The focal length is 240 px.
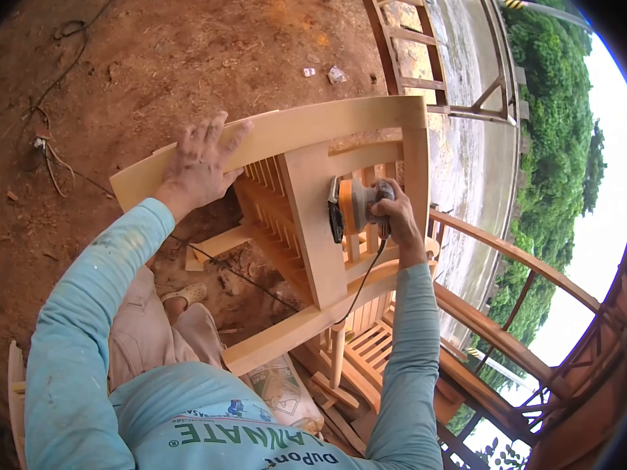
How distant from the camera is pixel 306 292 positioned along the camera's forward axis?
75.8cm

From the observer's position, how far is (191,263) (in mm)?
1159

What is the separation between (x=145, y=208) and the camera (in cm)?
25.4

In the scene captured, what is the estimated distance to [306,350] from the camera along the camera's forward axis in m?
1.612

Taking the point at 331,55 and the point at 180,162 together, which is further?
the point at 331,55

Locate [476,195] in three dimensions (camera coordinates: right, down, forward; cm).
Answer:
(303.8, -76.1, 370.9)

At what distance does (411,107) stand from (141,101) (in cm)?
107.2

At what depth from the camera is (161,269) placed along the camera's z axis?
42.41 inches

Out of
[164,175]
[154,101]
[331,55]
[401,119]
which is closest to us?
[164,175]

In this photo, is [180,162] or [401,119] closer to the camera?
[180,162]

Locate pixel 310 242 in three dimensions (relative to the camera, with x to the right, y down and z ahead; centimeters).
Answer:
(-0.7, 1.6, 54.9)

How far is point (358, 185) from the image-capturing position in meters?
0.471

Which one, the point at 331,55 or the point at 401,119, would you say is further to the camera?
the point at 331,55

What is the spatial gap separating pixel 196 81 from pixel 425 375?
1318mm

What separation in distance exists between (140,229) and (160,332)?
354 millimetres

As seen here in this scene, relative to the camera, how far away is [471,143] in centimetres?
302.7

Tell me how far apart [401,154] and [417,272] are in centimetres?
30.5

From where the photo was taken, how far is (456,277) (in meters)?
4.321

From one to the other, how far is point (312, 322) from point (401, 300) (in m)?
0.324

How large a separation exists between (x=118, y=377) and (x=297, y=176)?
0.563m

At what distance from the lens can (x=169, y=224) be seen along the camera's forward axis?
0.282 metres

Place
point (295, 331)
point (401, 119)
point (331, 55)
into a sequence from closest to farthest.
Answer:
point (401, 119) < point (295, 331) < point (331, 55)

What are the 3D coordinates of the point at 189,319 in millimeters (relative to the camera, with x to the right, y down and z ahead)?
(-437, 296, 736)
